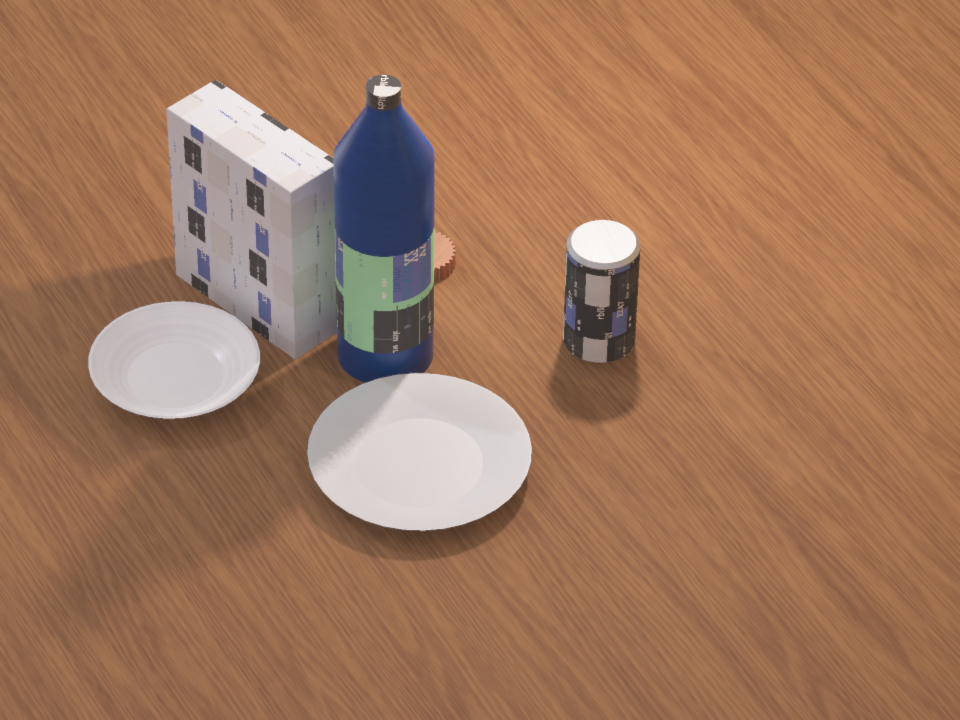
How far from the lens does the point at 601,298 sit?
325.7cm

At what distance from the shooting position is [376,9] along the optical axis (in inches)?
145.52

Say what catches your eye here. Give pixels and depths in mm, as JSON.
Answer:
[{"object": "can", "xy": [601, 291], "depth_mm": 3252}, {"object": "bottle", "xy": [384, 239], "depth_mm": 3173}]

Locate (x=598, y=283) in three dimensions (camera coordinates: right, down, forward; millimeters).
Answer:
(105, -68, 3245)

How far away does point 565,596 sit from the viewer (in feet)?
10.186

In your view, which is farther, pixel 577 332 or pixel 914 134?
pixel 914 134

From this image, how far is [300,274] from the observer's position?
3.252 m

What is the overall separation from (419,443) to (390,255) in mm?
173

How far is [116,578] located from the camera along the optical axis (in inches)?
122.57

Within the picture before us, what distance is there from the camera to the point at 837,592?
3112 millimetres

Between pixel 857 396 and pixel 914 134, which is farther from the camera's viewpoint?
pixel 914 134

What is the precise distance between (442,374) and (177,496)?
0.916 feet

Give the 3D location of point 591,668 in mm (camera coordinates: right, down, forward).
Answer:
(93, 257, 3045)

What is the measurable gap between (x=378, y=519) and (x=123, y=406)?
0.263 m

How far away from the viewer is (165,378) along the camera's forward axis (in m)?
3.289

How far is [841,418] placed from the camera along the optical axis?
3269 millimetres

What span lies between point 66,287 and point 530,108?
510 mm
